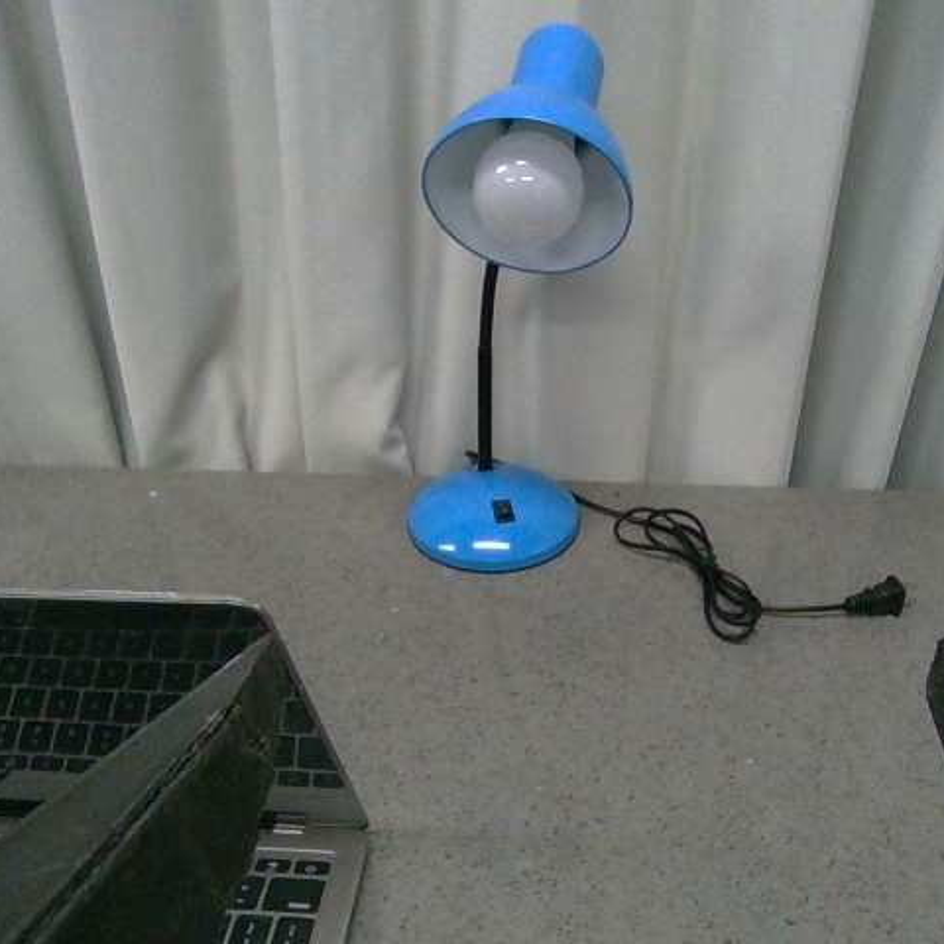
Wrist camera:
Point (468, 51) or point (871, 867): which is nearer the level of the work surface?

point (871, 867)

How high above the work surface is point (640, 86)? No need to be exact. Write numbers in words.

thirty-two centimetres

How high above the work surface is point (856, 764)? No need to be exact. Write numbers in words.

zero centimetres

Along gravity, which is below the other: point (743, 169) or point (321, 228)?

point (321, 228)

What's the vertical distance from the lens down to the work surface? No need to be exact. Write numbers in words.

thirty-six centimetres

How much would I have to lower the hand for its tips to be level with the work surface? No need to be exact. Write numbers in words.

twenty-nine centimetres

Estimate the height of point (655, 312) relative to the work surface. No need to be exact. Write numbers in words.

fifteen centimetres

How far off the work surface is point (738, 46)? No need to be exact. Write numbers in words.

thirty-five centimetres

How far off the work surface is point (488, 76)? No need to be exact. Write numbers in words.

thirty-three centimetres

